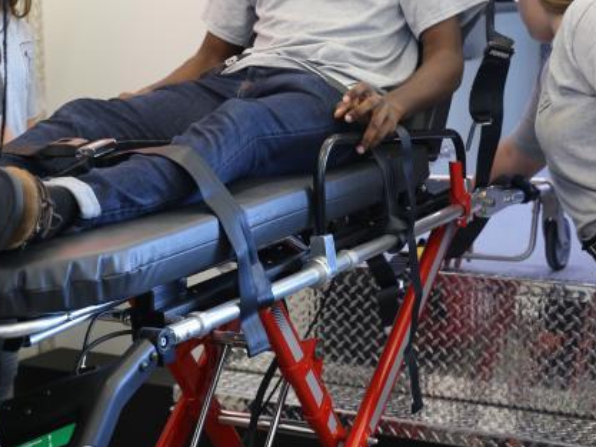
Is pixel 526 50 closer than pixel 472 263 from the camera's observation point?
No

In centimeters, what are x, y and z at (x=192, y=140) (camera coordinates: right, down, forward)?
(-19, -15, 221)

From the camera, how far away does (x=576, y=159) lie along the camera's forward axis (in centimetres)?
269

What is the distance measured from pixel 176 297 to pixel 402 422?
1342 mm

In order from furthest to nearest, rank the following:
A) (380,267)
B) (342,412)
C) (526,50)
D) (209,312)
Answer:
(526,50)
(342,412)
(380,267)
(209,312)

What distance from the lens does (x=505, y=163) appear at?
120 inches

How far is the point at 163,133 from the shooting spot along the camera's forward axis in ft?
8.98

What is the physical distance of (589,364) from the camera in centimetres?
316

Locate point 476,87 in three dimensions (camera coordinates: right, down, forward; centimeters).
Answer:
(41, -31, 280)

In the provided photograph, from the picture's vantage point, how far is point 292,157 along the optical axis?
2.44 m

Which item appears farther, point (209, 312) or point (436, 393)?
point (436, 393)

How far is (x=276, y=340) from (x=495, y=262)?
1.24 metres

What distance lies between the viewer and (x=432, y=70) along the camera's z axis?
9.28ft

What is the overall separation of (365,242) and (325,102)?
1.05ft

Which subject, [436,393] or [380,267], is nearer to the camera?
[380,267]

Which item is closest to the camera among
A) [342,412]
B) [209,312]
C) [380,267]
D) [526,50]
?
[209,312]

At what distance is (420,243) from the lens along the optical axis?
2.94m

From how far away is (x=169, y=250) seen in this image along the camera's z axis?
1801 mm

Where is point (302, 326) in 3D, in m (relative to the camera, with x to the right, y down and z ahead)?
(0.01, 0.30, 3.55)

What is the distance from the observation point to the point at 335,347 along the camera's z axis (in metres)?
3.50

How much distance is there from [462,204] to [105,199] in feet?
3.54

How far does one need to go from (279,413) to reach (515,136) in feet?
3.34

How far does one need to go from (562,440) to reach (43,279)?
1.78 meters
